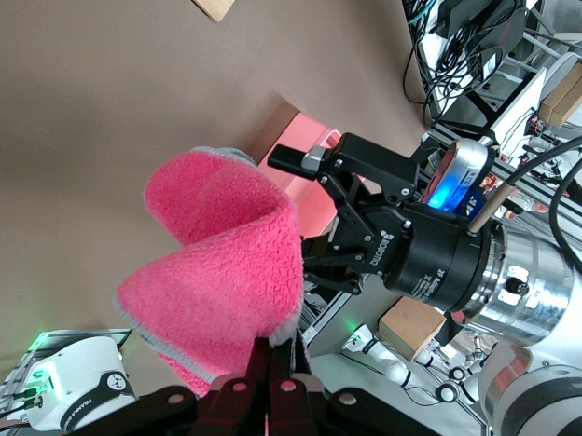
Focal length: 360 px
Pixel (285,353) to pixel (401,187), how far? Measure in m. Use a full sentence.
Pixel (401,187) lies at a distance from pixel (285,353) of about 0.177 metres.
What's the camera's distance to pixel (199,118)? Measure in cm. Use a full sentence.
Pixel (199,118) lies at roughly 60.4 centimetres from the camera.
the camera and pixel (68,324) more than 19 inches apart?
Yes
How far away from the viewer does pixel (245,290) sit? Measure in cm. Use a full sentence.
Along the camera's viewing axis, pixel (245,290) is 15.8 centimetres out.
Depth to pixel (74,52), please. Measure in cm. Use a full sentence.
The depth of pixel (74,52) is 43.3 centimetres.
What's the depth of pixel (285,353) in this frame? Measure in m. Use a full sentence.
The camera is separated from pixel (285,353) by 0.146 metres.
